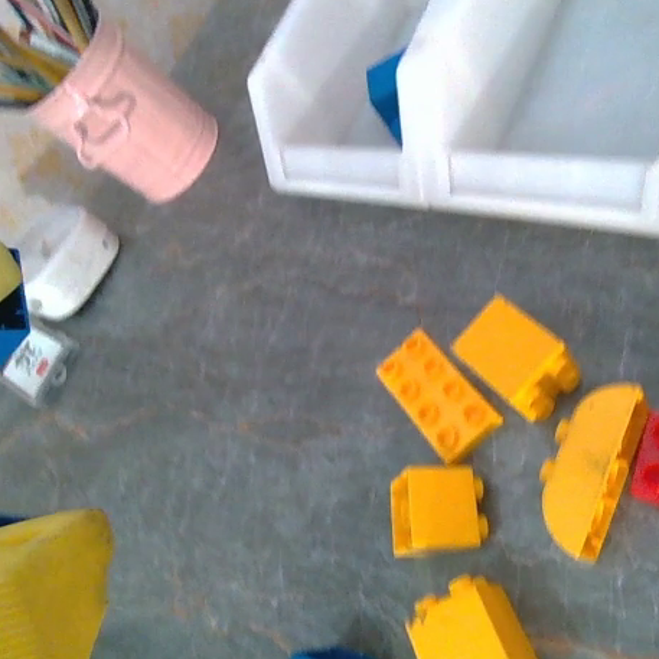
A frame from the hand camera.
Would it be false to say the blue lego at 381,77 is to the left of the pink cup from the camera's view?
Yes.
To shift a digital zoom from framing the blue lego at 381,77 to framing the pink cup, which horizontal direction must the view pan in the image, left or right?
Left.
